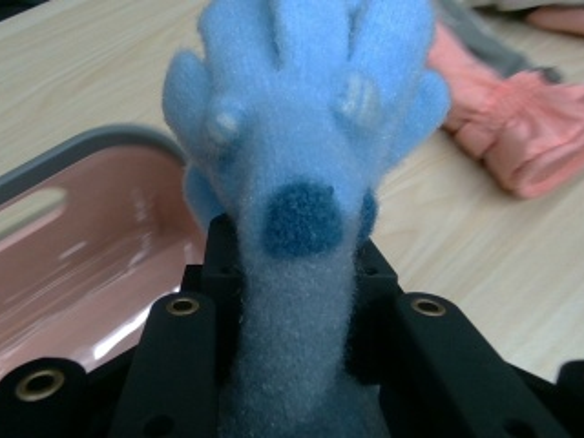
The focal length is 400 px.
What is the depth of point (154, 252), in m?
0.248
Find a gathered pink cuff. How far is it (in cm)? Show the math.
Position in the image: (542, 126)
Opposite edges: (495, 175), (582, 84)
Span in the image = sqrt((582 - 495)^2 + (175 - 84)^2) = 126 px
Physical span: about 7.9 cm
Depth = focal length * physical span / span in the image = 400 * 7.9 / 126 = 25.1 cm
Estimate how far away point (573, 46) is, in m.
0.342
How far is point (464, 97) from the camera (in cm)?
26.3
